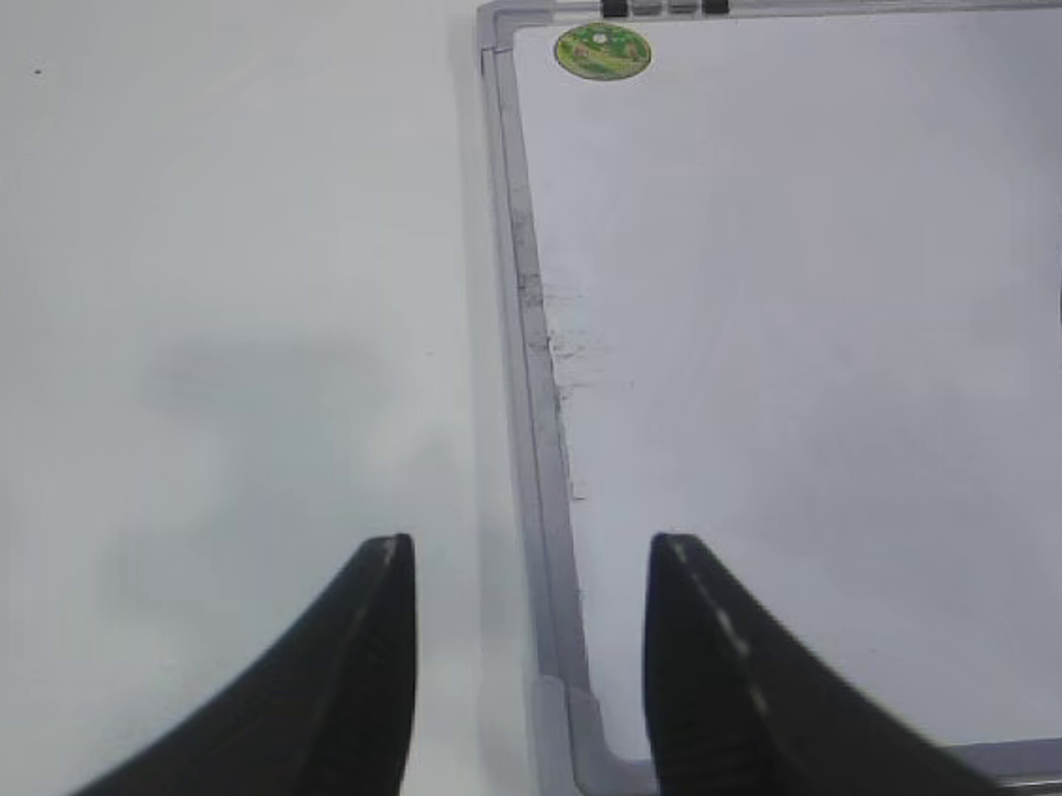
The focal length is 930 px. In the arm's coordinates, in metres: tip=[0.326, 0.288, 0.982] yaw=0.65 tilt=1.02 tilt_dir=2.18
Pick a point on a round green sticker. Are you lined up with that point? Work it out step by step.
Round green sticker: at (598, 49)
Going straight down, the gripper lands: below the picture
Gap right in the picture ≈ 0.049 m
Gap up in the picture ≈ 0.382 m
Picture right, in the arm's axes = (cos(yaw), sin(yaw)) = (cos(0.65), sin(0.65)) = (0.796, 0.605)
Picture up, in the arm's axes = (-sin(yaw), cos(yaw)) = (-0.605, 0.796)
Move = gap right × picture right + gap up × picture up = 0.049 × (0.796, 0.605) + 0.382 × (-0.605, 0.796) = (-0.192, 0.334) m
Goal = tip + move = (0.326, 0.288) + (-0.192, 0.334) = (0.134, 0.622) m
Distance to move = √((-0.192)² + 0.334²) = 0.385 m
Lined up (within 0.02 m)? 0.385 ≥ 0.02, so no
